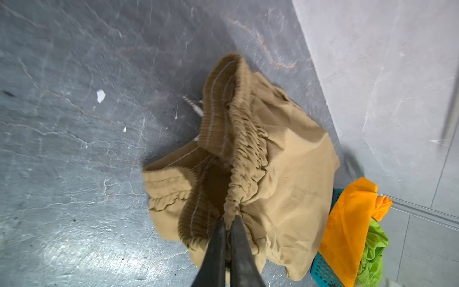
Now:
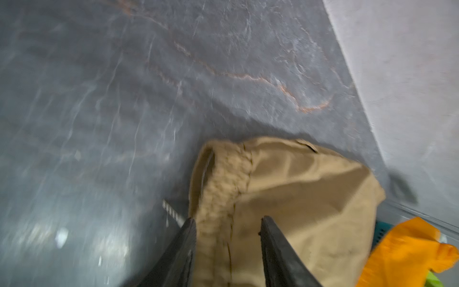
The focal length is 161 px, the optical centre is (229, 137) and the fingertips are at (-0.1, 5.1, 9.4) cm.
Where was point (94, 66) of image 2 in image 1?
out of view
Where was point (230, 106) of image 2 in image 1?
[225, 40]
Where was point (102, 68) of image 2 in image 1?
out of view
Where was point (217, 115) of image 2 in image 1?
[216, 43]
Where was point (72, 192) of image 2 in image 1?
[113, 60]
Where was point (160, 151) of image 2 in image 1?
[175, 54]
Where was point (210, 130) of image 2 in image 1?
[210, 53]
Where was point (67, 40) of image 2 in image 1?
out of view
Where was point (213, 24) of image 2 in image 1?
out of view
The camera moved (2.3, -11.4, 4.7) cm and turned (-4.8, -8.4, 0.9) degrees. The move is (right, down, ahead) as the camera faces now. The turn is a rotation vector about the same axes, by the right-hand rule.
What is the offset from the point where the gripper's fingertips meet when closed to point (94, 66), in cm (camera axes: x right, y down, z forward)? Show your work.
Match in image 1: out of view, so can't triangulate
Estimated depth ≈ 10.5 cm
Right of the camera ≈ -8.8 cm
Down from the camera ≈ -4.3 cm
From the fingertips = (right, down, depth) - fingertips = (-8.8, -4.3, 10.5) - (-0.1, 5.1, 9.4) = (-8.7, -9.4, 1.1) cm
Between the fingers? no
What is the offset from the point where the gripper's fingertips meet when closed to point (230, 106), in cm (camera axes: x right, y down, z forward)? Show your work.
Match in image 1: (225, 40)
Lens distortion: small, but non-square pixels can throw off triangulation
Estimated depth ≈ 16.1 cm
Right of the camera ≈ 0.2 cm
Down from the camera ≈ -2.9 cm
From the fingertips = (right, down, depth) - fingertips = (0.2, -2.9, 16.1) - (-0.1, 5.1, 9.4) = (0.3, -8.0, 6.7) cm
Between the fingers? no
